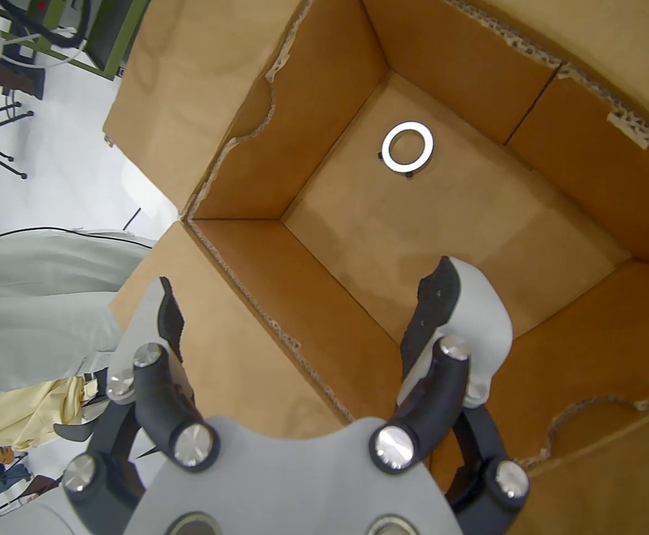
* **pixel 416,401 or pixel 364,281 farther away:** pixel 364,281
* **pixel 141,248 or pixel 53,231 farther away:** pixel 141,248
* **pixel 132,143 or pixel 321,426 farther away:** pixel 132,143
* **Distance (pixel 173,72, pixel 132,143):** 3.1 inches
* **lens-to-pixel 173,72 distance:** 7.5 inches
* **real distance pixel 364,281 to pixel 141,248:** 28.6 inches
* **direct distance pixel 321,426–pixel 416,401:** 5.7 inches
